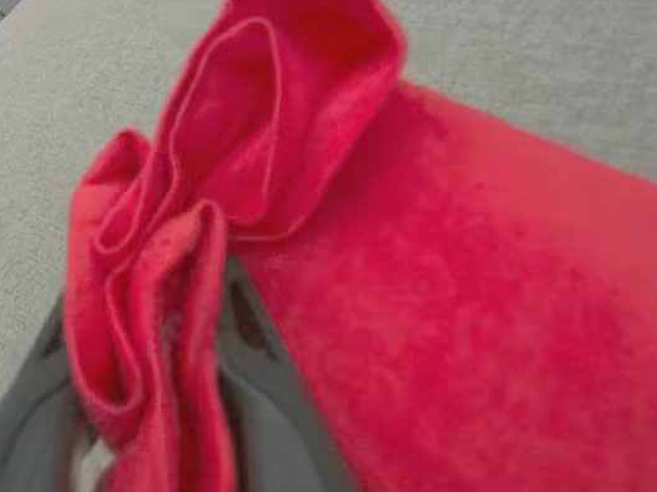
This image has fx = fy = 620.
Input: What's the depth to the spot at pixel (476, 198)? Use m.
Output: Estimated at 0.154 m.
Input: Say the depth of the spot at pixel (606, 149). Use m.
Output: Maybe 0.183 m.
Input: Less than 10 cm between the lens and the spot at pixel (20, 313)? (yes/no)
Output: No
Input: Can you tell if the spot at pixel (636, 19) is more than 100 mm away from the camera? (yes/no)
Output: Yes
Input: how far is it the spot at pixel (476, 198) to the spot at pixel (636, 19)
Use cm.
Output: I get 9.9 cm.
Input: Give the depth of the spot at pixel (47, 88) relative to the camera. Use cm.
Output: 32.7 cm.
